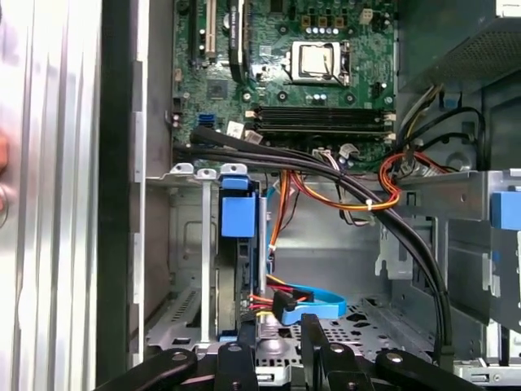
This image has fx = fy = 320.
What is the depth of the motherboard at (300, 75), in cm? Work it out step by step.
Physical size ≈ 24.5 cm
Endpoints: (173, 73), (394, 78)
Apparent size = √((394 − 173)² + (78 − 73)²) = 221 px
Distance = focal length × physical size / apparent size = 320 × 24.5 / 221 = 35.5 cm
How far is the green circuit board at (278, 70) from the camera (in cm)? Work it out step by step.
Physical size ≈ 24.5 cm
Endpoints: (172, 70), (394, 70)
Apparent size = 394 − 172 = 222 px
Distance = focal length × physical size / apparent size = 320 × 24.5 / 222 = 35.3 cm
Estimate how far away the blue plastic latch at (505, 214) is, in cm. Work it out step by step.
Physical size ≈ 2.4 cm
Endpoints: (505, 191), (505, 229)
Apparent size = 229 − 191 = 38 px
Distance = focal length × physical size / apparent size = 320 × 2.4 / 38 = 20.2 cm
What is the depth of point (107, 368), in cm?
19.3
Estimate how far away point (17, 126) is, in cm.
36.6
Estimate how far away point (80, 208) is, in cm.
36.7
